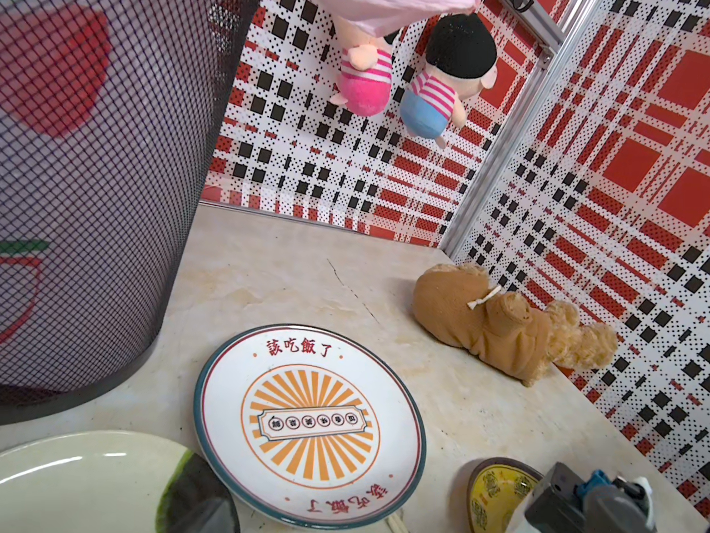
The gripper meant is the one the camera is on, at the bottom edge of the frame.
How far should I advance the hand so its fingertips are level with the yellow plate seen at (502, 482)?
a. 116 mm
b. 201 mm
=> b
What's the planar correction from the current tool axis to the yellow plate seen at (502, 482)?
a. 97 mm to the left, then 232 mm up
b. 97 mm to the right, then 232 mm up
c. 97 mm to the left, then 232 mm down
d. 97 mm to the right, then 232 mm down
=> d
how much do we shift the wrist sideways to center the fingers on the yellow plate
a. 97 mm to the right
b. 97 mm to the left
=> a
